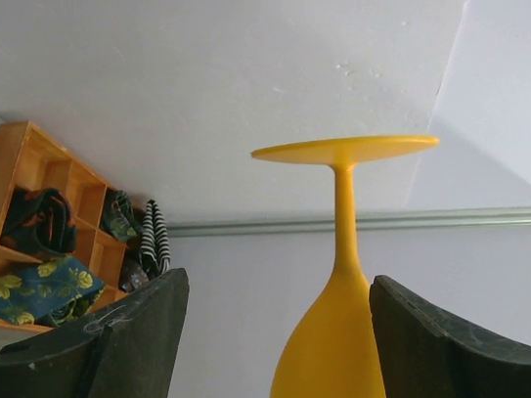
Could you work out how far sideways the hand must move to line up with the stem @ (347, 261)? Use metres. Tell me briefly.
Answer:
It's 0.029 m to the right.
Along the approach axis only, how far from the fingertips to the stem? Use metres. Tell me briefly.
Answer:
I'd say 0.011 m.
